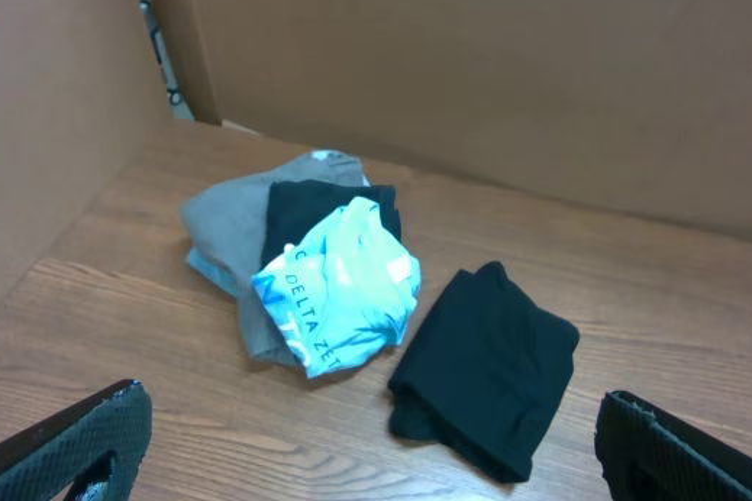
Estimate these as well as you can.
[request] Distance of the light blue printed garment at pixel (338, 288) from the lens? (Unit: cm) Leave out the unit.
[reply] 54.6
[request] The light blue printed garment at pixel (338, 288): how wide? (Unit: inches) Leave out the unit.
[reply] 7.4
